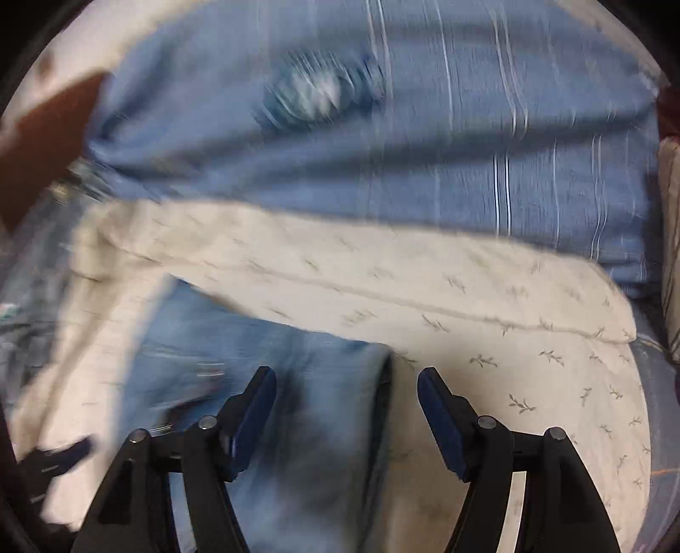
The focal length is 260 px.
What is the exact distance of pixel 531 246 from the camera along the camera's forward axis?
0.776ft

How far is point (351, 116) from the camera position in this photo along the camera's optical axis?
231 millimetres

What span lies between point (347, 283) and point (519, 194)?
0.736ft

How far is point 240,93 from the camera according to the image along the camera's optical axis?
0.232 m

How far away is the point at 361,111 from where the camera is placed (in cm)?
22.8

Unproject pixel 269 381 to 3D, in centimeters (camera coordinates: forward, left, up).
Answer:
(11.2, 3.4, -3.8)

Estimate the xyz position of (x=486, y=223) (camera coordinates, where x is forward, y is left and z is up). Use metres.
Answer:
(0.253, -0.159, 0.084)

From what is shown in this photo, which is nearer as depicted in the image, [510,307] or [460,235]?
[510,307]

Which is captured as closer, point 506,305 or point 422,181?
point 506,305

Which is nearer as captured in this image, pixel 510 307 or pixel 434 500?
pixel 434 500

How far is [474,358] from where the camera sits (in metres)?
0.185

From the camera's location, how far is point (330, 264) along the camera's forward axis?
250mm

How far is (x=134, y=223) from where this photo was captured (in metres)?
0.282

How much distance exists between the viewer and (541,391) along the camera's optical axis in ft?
0.516

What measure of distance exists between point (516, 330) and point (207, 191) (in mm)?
397

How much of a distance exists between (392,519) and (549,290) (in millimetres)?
247

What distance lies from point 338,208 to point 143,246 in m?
0.277
